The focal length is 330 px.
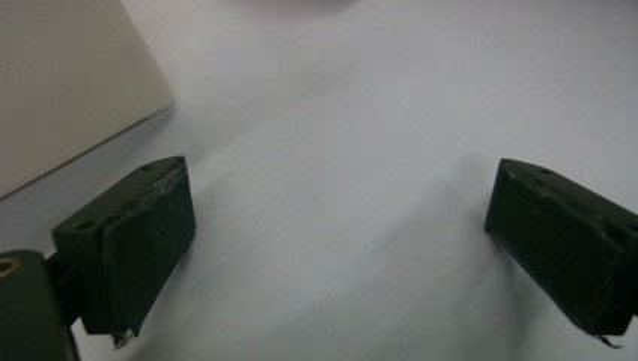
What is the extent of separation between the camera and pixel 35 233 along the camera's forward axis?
0.093m

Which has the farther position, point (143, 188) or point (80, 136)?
point (80, 136)

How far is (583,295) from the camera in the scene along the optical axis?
62 mm

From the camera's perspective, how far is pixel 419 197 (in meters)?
0.103

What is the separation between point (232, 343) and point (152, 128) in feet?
0.238

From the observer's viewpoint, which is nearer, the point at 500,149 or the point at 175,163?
the point at 175,163

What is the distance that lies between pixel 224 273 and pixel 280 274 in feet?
0.051

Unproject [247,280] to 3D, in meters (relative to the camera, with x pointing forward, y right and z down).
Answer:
(0.090, -0.020, 0.028)

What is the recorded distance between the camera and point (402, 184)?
105 mm

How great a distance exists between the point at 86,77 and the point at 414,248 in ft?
0.416

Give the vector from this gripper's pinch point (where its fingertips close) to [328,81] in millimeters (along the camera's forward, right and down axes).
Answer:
(7, -6, -44)

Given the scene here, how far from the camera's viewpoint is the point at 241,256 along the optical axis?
0.304 ft

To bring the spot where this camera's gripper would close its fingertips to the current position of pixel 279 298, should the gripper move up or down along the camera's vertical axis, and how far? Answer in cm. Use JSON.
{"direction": "down", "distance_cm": 2.5}

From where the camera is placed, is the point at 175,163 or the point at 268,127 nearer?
the point at 175,163

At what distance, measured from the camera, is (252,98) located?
0.379 ft

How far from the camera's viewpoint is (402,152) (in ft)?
0.358

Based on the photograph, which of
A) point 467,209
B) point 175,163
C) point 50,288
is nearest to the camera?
point 50,288

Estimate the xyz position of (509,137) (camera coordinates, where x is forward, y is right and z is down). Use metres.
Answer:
(0.114, 0.066, -0.015)

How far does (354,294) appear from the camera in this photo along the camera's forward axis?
90mm

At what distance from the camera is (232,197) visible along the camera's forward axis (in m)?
0.100

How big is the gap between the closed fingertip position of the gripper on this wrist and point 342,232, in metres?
0.018

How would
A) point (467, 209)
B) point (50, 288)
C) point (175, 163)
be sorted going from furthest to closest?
1. point (467, 209)
2. point (175, 163)
3. point (50, 288)

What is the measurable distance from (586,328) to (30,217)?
0.141m

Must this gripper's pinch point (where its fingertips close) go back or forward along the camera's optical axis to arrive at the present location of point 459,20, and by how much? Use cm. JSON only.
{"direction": "forward", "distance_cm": 2.4}

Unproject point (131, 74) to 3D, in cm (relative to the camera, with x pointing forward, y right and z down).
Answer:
(11.7, -6.8, -3.8)

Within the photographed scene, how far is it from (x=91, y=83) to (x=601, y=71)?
19.4 cm
